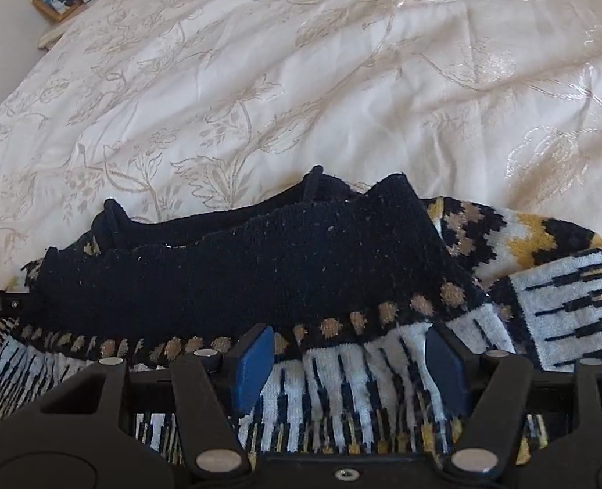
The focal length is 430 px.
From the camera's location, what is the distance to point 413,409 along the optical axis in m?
0.164

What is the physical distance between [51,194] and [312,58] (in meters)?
0.282

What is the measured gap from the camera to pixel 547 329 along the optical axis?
16.2 cm

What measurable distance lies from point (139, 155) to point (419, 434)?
1.006ft

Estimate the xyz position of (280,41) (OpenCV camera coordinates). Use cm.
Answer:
(-2.4, -20.2, 39.9)

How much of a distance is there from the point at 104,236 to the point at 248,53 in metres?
0.233

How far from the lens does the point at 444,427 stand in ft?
0.502

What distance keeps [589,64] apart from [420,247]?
0.184m

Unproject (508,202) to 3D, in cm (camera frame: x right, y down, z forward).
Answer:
(11.1, -2.2, 21.2)

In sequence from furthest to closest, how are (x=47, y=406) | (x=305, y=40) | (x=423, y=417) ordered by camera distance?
(x=305, y=40) > (x=423, y=417) > (x=47, y=406)

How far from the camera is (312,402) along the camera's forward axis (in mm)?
185

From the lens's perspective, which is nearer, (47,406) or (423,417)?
(47,406)

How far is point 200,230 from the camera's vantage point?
0.291 meters

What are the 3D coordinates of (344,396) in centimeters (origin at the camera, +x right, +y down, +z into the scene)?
(1.8, 6.6, 18.0)

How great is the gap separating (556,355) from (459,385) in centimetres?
9.6

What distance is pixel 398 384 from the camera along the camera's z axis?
174 millimetres

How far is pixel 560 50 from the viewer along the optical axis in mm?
257

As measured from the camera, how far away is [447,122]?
25.0cm

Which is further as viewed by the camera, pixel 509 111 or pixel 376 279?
pixel 509 111

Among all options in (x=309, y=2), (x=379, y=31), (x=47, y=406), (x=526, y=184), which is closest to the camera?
(x=47, y=406)

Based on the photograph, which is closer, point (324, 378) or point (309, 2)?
point (324, 378)

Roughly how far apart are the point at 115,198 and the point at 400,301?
257 millimetres

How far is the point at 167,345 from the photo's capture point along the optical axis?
0.235 m
